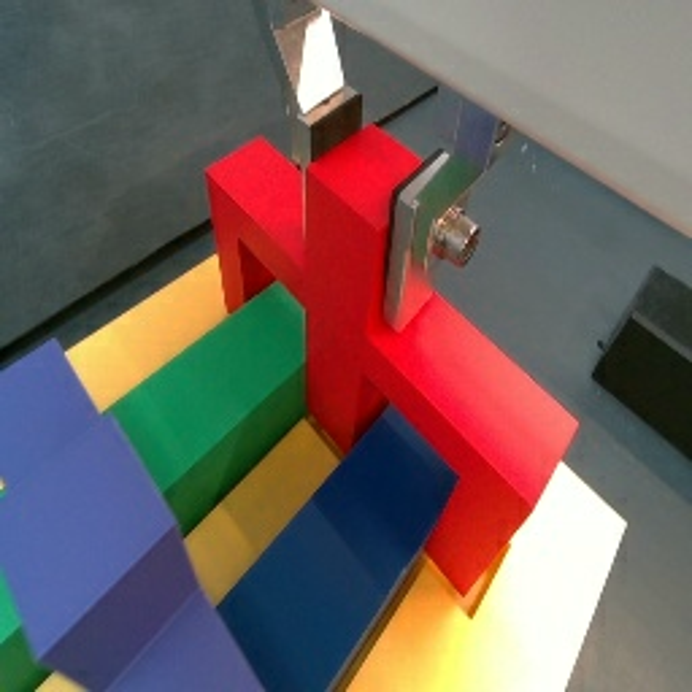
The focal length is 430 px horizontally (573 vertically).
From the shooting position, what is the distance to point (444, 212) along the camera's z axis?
0.113 m

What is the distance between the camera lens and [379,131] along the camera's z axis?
0.138 metres

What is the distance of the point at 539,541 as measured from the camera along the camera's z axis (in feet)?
0.599

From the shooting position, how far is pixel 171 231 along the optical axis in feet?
1.052

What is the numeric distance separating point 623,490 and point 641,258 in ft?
0.695

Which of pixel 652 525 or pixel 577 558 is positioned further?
pixel 652 525

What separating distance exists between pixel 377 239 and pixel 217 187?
0.089 m

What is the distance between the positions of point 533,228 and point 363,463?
317mm

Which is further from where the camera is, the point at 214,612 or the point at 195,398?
the point at 195,398

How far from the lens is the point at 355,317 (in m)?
0.140

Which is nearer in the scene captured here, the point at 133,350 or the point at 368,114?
the point at 133,350

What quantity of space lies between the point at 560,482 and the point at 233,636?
15.5cm

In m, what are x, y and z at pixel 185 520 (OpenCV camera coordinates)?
(-0.061, 0.051, 0.168)

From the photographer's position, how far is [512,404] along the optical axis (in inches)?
5.15

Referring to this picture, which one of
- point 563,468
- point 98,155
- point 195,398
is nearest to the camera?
point 195,398

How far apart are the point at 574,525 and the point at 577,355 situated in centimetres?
16.2

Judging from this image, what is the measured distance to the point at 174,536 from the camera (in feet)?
0.318

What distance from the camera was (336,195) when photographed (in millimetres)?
122

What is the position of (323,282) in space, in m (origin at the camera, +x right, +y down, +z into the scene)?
(-0.005, -0.017, 0.146)

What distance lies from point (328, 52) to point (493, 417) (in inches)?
3.76

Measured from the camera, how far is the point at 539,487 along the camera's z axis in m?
0.119

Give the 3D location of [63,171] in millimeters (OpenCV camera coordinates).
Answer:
(-182, -88, 278)

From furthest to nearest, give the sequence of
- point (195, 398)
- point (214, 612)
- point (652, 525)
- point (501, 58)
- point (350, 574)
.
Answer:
point (652, 525)
point (195, 398)
point (350, 574)
point (214, 612)
point (501, 58)
